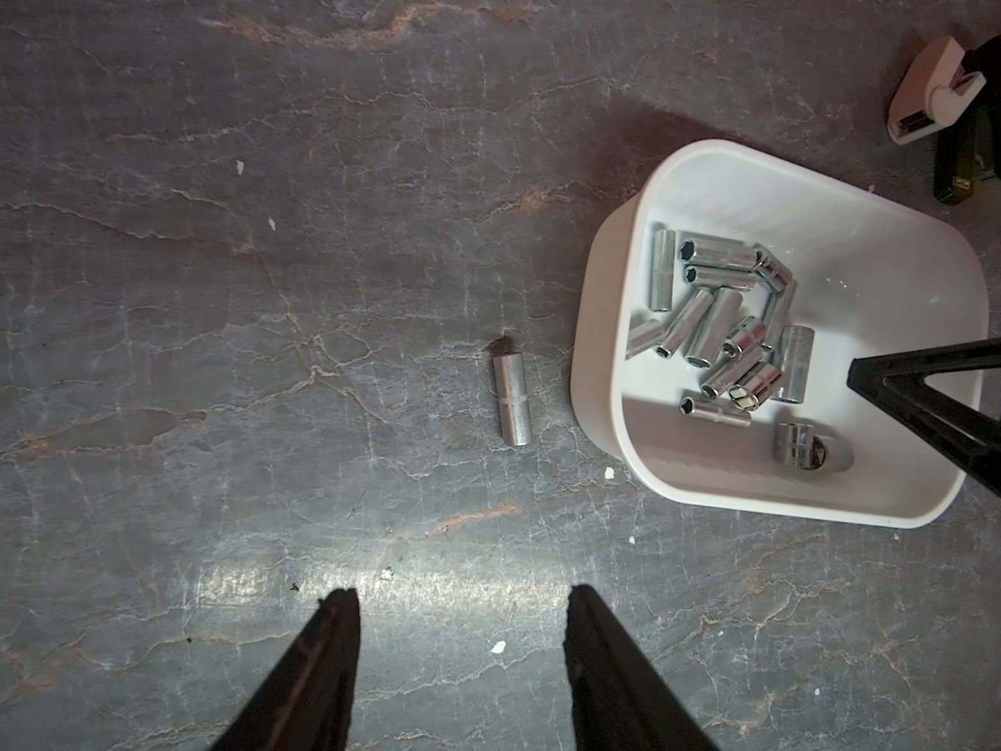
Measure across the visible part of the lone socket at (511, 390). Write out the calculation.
Physical size ≈ 4.8 cm
Opposite edges: (507, 354), (518, 446)
Size in pixels = sqrt((518 - 507)^2 + (446 - 354)^2) = 93 px
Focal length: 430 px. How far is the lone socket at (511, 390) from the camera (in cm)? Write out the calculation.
Distance from the camera = focal length * physical size / size in pixels = 430 * 4.8 / 93 = 22.2 cm
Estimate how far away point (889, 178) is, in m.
0.32
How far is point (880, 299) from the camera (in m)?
0.30
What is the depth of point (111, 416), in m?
0.20
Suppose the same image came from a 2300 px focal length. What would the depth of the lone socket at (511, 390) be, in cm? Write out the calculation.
Distance from the camera = focal length * physical size / size in pixels = 2300 * 4.8 / 93 = 118.7 cm
